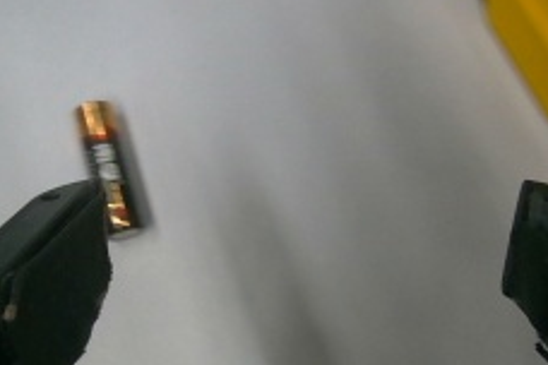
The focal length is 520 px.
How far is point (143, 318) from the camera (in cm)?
18.0
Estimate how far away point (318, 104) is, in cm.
20.3
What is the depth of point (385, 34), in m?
0.212
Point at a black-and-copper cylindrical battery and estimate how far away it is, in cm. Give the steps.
Pixel: (104, 152)
Endpoints: (91, 101), (126, 236)
Apparent size = sqrt((126 - 91)^2 + (236 - 101)^2) = 139 px
True size: about 5.1 cm
Depth = focal length * true size / apparent size = 520 * 5.1 / 139 = 19.1 cm
